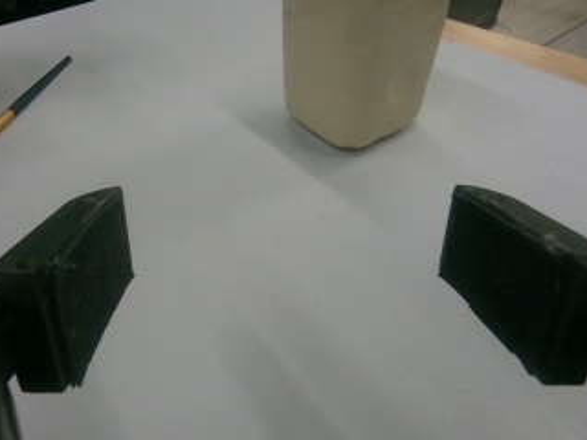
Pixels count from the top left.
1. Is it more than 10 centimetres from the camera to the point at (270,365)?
Yes
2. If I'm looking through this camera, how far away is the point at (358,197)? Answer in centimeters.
Looks like 25.2 centimetres.
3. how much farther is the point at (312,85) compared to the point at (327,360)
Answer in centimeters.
Close to 8.5 centimetres.
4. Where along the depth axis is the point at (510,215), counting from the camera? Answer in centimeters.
I'd estimate 8.6 centimetres.
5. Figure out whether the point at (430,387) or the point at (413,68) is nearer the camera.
I'd say the point at (430,387).
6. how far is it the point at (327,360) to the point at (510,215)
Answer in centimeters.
About 11.5 centimetres.
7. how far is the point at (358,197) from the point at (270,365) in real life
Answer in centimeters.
Around 12.0 centimetres.
